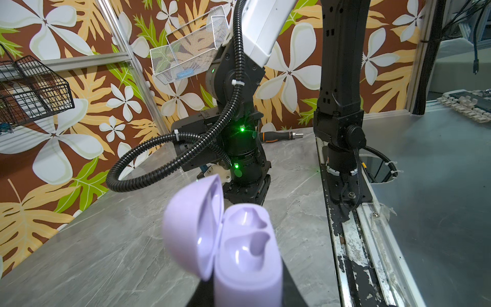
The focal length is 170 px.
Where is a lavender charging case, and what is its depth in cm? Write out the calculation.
Position in the image: (227, 242)
Edge pixels: (199, 276), (267, 213)
Span in the image = sqrt((267 - 199)^2 + (276 - 213)^2) = 93 px
Actual span ≈ 3.5 cm
Depth = focal length * actual span / span in the image = 170 * 3.5 / 93 = 6.4 cm
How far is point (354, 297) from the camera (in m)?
0.225
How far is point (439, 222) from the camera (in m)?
0.272
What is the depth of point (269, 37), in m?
0.205
